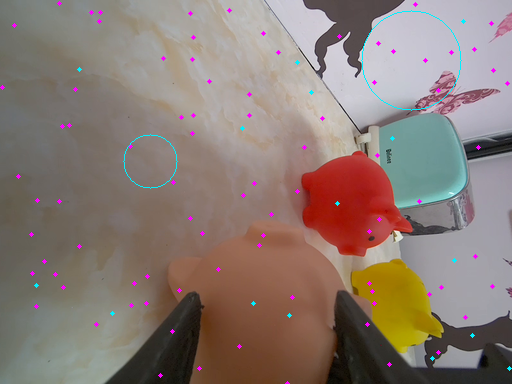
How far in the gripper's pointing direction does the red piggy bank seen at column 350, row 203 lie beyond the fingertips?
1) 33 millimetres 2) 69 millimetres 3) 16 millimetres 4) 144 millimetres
4
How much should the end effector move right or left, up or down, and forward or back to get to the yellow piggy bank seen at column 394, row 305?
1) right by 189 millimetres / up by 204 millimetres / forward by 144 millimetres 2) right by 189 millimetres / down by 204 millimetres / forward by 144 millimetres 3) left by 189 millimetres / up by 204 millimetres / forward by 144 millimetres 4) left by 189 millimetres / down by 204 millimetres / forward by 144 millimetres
2
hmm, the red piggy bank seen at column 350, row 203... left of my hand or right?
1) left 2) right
2
